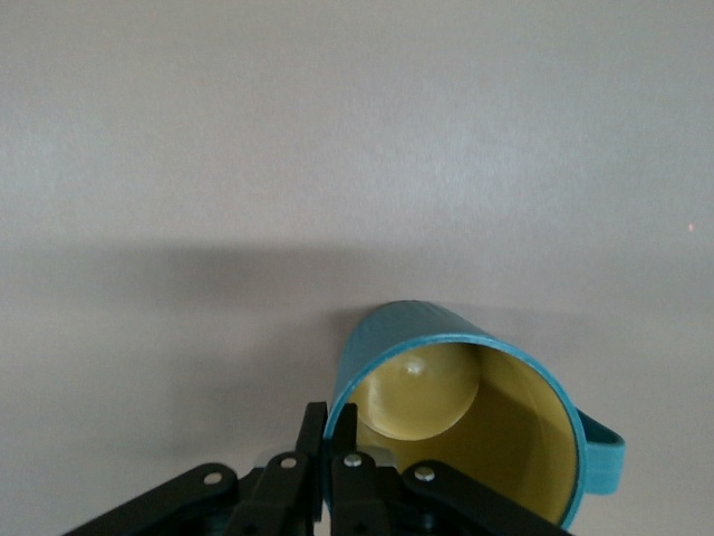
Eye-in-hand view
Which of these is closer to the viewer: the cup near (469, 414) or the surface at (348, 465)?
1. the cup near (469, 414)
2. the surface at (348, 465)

2. the surface at (348, 465)

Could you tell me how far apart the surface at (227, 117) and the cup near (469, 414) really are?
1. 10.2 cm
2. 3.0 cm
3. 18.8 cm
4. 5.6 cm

3. 18.8 cm

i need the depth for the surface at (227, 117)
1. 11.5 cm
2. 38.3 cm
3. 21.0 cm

3. 21.0 cm

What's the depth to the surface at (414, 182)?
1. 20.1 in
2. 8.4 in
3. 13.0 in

2. 8.4 in

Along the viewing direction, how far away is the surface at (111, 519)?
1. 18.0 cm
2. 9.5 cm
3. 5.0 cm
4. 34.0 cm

2. 9.5 cm

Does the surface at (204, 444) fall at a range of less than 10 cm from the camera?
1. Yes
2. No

2. No

